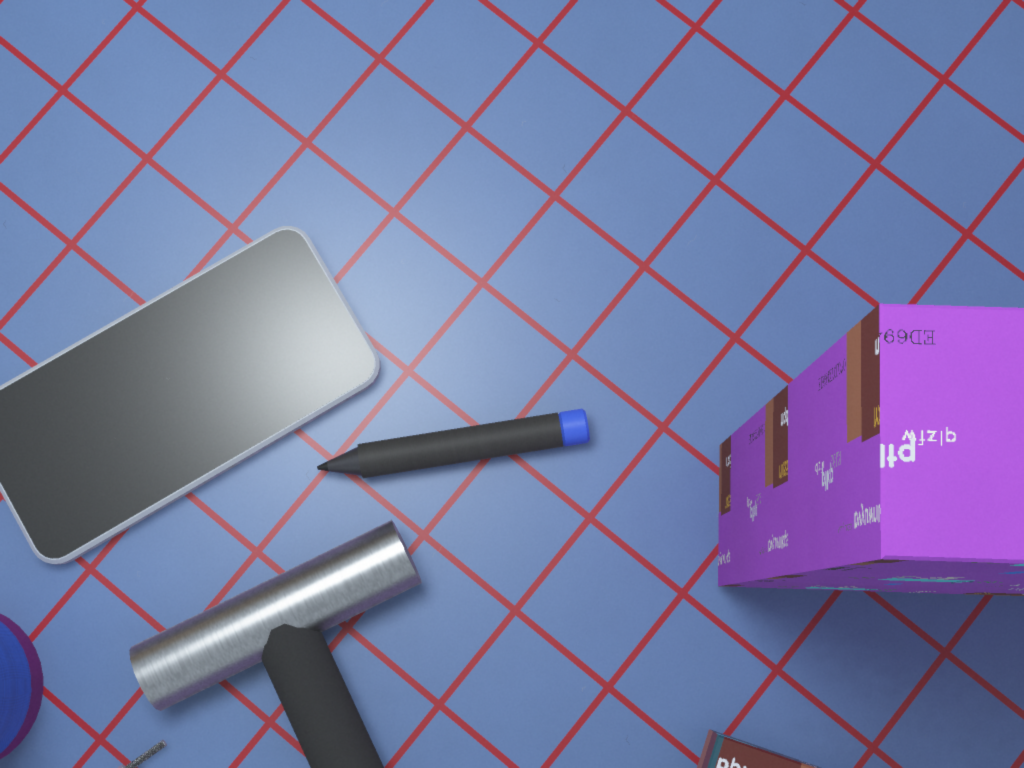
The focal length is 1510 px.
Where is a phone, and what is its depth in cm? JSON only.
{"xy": [177, 394], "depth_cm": 59.9}
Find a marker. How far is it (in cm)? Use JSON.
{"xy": [463, 444], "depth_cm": 58.9}
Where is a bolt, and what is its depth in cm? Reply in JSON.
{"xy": [145, 755], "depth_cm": 58.2}
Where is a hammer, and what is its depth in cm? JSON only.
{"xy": [287, 643], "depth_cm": 56.6}
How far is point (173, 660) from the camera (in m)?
0.565
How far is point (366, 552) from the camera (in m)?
0.571
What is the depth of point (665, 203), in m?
0.617
